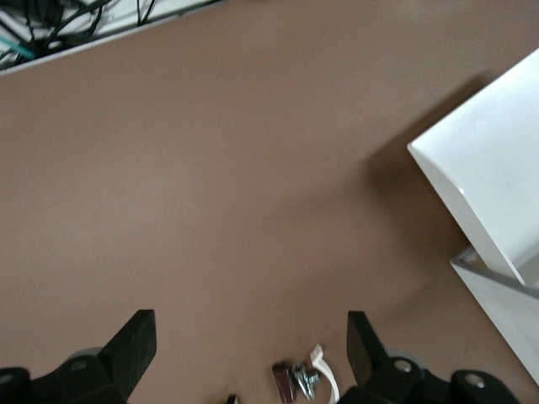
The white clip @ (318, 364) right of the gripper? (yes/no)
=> yes
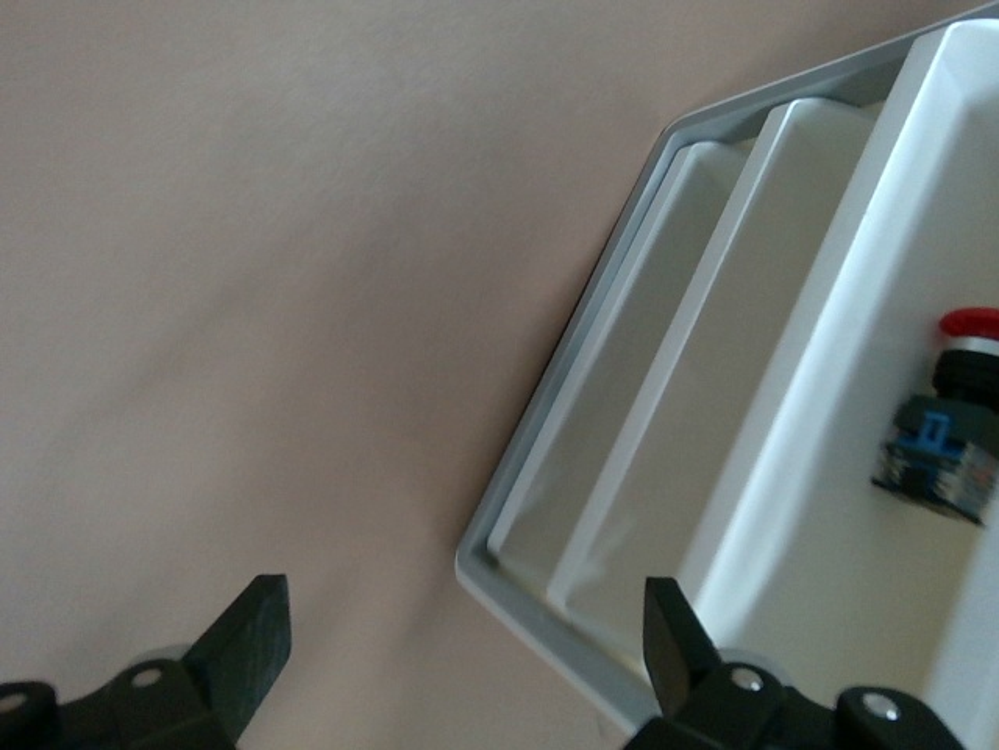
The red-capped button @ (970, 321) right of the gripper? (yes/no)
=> yes
